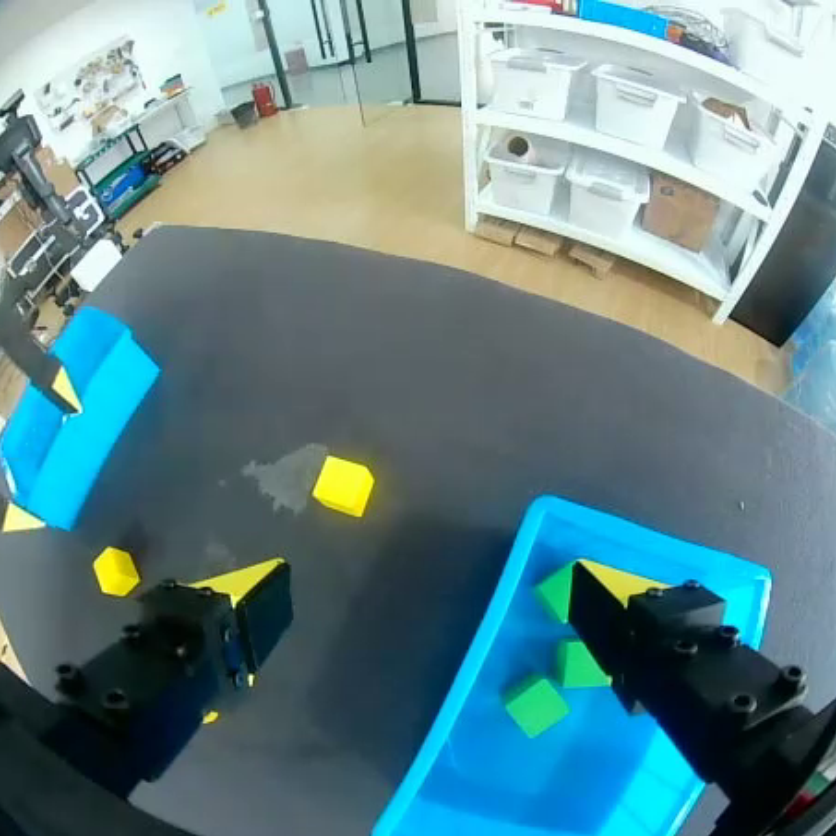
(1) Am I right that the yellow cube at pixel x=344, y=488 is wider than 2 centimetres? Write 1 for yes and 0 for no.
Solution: 1
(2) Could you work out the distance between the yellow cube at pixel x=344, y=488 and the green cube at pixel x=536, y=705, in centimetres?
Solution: approximately 18.4 centimetres
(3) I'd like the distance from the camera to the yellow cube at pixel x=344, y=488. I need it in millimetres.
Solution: approximately 251 millimetres
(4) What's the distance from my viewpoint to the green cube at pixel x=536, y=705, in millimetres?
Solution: approximately 179 millimetres
